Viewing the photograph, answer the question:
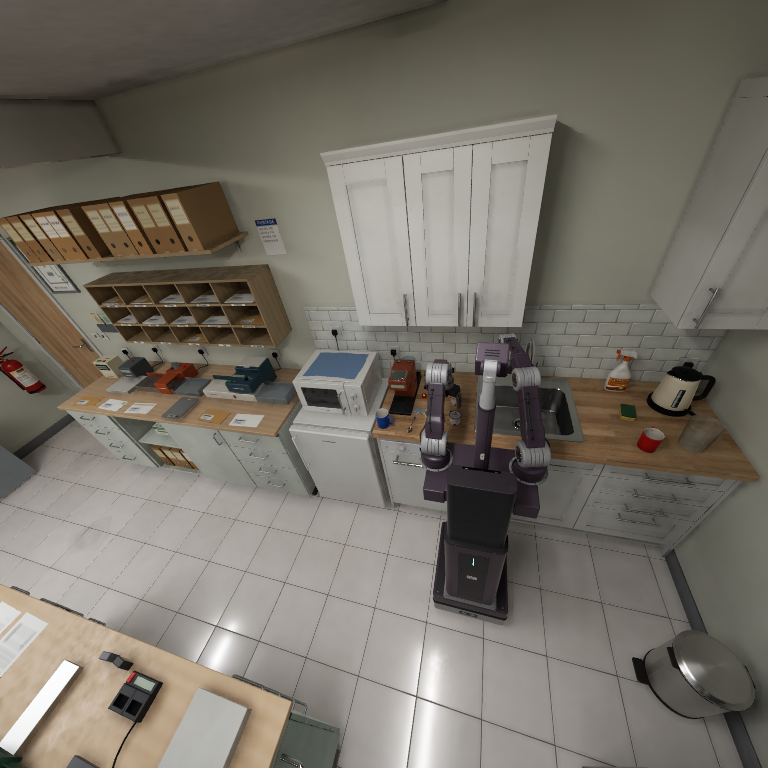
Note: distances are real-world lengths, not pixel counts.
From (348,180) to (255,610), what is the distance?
249.1 cm

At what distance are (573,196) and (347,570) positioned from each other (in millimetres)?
2464

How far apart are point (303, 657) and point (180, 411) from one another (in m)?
1.776

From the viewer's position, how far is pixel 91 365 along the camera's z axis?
334.2 cm

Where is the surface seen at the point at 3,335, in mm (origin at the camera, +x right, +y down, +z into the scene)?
(-3985, -508, 3277)

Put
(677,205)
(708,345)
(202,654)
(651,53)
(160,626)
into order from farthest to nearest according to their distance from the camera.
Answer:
(160,626) > (202,654) > (708,345) > (677,205) > (651,53)

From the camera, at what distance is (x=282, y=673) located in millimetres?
1751

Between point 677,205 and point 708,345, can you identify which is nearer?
point 677,205

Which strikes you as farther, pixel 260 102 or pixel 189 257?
pixel 189 257

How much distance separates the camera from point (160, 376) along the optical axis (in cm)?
263.3

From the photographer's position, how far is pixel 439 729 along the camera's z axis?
1510 mm

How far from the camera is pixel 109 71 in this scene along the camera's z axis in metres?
1.228

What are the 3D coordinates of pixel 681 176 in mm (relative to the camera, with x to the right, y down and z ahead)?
(1187, -828, 1249)

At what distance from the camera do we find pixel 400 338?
82.18 inches

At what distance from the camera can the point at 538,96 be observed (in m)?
1.209

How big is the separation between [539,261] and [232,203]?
5.642 feet

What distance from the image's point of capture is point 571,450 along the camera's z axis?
1549mm

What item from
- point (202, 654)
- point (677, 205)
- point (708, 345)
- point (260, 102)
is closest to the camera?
point (677, 205)

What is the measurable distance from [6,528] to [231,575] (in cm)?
234.5

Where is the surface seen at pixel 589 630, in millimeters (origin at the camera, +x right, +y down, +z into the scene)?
(1124, 1349, 1712)

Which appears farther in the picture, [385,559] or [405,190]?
[385,559]

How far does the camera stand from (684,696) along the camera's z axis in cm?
133.7

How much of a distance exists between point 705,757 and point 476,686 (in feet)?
3.100
